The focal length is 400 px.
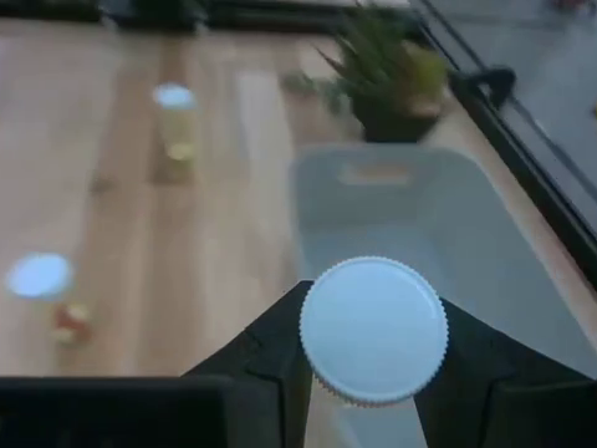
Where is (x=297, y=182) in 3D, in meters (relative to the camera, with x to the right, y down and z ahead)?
(0.000, -0.028, 0.276)

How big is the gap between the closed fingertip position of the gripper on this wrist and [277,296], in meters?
0.178

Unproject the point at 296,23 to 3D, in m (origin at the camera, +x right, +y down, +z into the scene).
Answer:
(-0.002, -0.270, 0.545)

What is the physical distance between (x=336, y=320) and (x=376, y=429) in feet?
0.629

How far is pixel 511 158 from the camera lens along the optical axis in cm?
40.6

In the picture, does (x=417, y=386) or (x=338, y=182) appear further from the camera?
(x=338, y=182)

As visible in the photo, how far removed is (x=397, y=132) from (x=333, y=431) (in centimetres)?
26.3

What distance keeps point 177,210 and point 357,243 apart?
143mm

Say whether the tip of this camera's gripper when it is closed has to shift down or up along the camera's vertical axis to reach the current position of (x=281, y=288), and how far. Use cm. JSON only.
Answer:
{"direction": "down", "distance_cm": 2.6}

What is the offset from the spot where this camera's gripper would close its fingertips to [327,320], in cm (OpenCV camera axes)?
(-1.1, -0.2, -3.6)

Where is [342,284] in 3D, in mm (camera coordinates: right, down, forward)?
(8, 11, 75)

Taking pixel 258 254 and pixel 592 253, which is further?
pixel 592 253

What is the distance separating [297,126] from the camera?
0.414 meters

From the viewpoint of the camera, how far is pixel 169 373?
239 mm

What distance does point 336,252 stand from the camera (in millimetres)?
311

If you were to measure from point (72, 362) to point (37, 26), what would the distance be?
0.423 meters

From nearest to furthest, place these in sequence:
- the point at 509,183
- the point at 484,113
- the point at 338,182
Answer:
the point at 338,182 → the point at 509,183 → the point at 484,113

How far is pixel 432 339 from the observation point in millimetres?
69

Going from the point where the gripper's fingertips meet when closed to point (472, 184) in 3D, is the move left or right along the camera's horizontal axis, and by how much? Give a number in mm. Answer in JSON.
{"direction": "right", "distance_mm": 106}

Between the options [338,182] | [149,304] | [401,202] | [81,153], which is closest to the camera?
[149,304]

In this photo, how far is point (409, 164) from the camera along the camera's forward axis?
0.971 ft

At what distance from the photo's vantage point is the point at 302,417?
79 mm

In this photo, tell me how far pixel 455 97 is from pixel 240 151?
284 millimetres

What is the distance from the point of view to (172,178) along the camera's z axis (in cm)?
34.5

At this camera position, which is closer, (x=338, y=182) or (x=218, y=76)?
(x=338, y=182)

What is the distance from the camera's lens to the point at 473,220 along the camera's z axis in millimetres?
278

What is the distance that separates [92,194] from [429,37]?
0.484m
